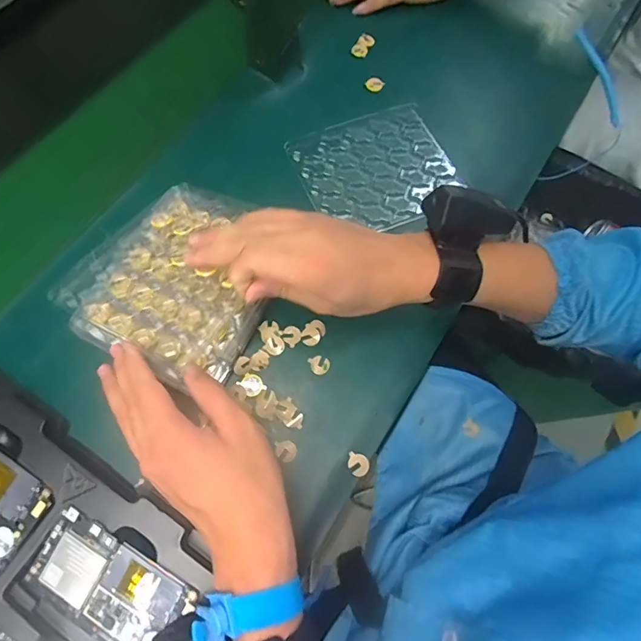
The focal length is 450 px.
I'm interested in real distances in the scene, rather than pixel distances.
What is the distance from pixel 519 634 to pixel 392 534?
0.789 ft

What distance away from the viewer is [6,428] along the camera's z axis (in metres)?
0.365

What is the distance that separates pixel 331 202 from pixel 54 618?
0.427 metres

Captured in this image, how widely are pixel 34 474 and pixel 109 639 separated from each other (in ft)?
0.438

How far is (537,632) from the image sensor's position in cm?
25.6

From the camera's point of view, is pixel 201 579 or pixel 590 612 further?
pixel 201 579

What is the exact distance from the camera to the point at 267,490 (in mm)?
308

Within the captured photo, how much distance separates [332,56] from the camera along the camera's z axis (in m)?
0.554

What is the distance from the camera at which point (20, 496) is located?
0.349m

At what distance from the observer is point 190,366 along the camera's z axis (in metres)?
0.335

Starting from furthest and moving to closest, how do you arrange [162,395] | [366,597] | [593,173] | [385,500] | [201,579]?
1. [593,173]
2. [385,500]
3. [366,597]
4. [201,579]
5. [162,395]

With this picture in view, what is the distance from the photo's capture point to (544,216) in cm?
78.4

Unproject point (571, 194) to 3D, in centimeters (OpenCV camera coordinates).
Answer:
(39.0, -19.8, 72.0)

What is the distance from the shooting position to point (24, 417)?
0.369m

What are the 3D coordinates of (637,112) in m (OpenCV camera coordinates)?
(0.498, -0.330, 0.724)

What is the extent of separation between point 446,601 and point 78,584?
0.270 meters

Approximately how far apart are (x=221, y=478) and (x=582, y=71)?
2.441 ft

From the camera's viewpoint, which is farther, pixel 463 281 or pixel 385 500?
pixel 385 500

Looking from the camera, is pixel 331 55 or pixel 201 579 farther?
pixel 331 55

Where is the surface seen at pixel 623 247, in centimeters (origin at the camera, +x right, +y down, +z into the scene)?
(24.4, -6.0, 37.8)

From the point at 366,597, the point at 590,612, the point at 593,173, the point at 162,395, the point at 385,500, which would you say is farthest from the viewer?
the point at 593,173

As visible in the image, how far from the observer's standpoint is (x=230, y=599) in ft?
0.944

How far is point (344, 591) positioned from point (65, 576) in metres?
0.279
